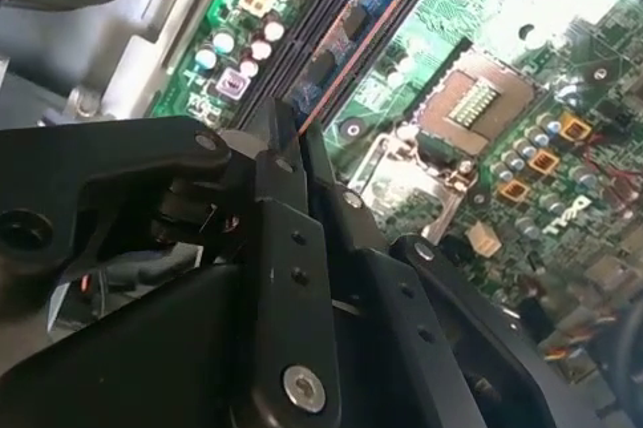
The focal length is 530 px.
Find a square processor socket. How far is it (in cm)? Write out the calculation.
Position in the image: (482, 96)
Edges: (448, 141), (504, 68)
Size in pixels = sqrt((504 - 448)**2 + (141 - 68)**2) = 92 px
Real size ~ 3.9 cm
Distance from the camera = focal length * real size / size in pixels = 530 * 3.9 / 92 = 22.5 cm
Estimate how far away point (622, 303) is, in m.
0.249
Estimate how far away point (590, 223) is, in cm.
26.0
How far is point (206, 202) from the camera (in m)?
0.107
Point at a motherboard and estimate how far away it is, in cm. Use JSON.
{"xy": [478, 27], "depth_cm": 20.8}
